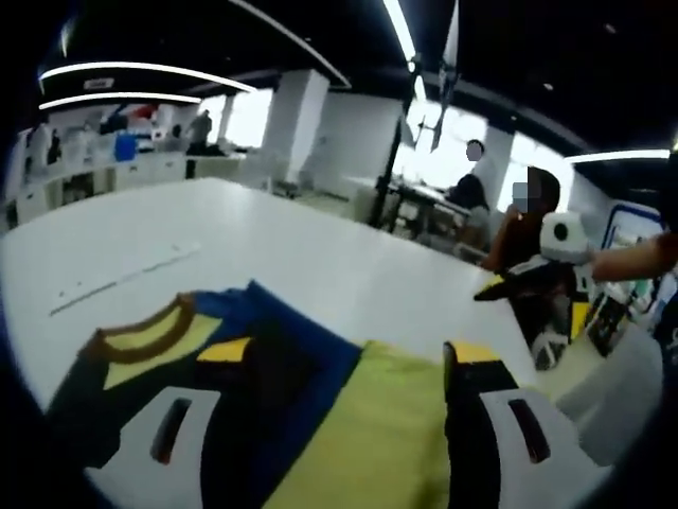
How far apart are the yellow-green cloth at pixel (371, 424) and the surface at (428, 197) in real space, point to point? Measure in centimeters.
Roughly 70 cm
Estimate how far from the lens the yellow-green cloth at pixel (371, 424) is. Measure in centimeters.
Roughly 14 cm
The surface at (504, 92) vs the surface at (305, 135): is the first one nearer the camera? (yes/no)
Yes
Does the camera see the surface at (428, 197) from a shorter distance than the surface at (385, 173)? (yes/no)
Yes
Tell me the distance from the camera to the surface at (181, 222). Measure in centimeters.
Roughly 40 cm
What depth does the camera see the surface at (370, 113) at? Measure in centimeters.
Roughly 408 cm
how far away is the surface at (222, 265) from the camera in this shot
Measure in centimeters.
Roughly 30 cm
From the surface at (181, 222), how far is the surface at (385, 173)? Measure in centimeters.
Roughly 74 cm
